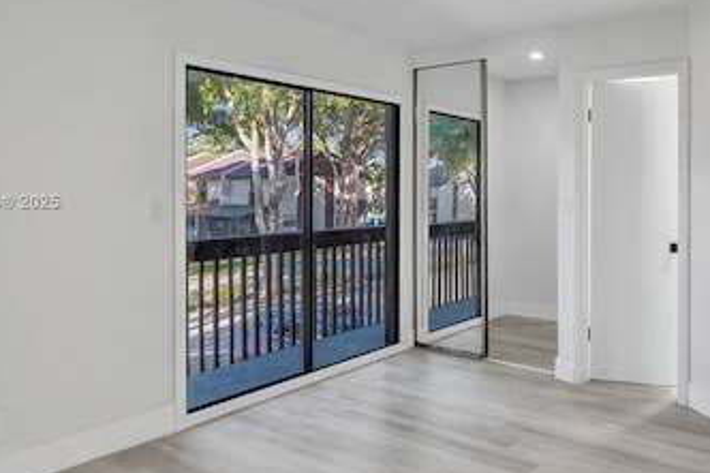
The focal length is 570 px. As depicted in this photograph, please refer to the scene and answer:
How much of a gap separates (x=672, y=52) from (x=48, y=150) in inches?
136

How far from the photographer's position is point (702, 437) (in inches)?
110

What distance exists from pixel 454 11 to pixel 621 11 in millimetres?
1082

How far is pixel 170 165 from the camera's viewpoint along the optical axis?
3377mm

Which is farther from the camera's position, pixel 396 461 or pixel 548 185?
pixel 548 185

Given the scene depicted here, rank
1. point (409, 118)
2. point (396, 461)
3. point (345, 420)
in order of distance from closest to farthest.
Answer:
point (396, 461) → point (345, 420) → point (409, 118)

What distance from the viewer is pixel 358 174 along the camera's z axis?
178 inches

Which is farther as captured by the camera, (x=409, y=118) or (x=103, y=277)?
(x=409, y=118)

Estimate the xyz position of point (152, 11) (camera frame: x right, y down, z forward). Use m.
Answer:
(-1.02, -1.19, 3.23)

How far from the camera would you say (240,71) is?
11.9ft

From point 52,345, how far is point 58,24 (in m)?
1.50

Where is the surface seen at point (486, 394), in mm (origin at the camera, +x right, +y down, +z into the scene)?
(873, 1020, 3662)

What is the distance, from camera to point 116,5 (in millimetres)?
3115

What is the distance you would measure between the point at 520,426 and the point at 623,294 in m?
1.27

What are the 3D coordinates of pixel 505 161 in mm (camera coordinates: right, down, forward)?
(1617, -794, 5826)

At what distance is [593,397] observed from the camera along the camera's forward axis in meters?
3.51

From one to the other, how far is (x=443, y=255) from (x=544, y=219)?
1.16m

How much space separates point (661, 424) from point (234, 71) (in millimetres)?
3233

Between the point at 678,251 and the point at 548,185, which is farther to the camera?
the point at 548,185

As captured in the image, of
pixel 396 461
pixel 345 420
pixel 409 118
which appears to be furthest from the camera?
pixel 409 118

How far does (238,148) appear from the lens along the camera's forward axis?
3789 mm

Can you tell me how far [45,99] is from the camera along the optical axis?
295 centimetres

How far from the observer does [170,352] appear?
3.45 meters
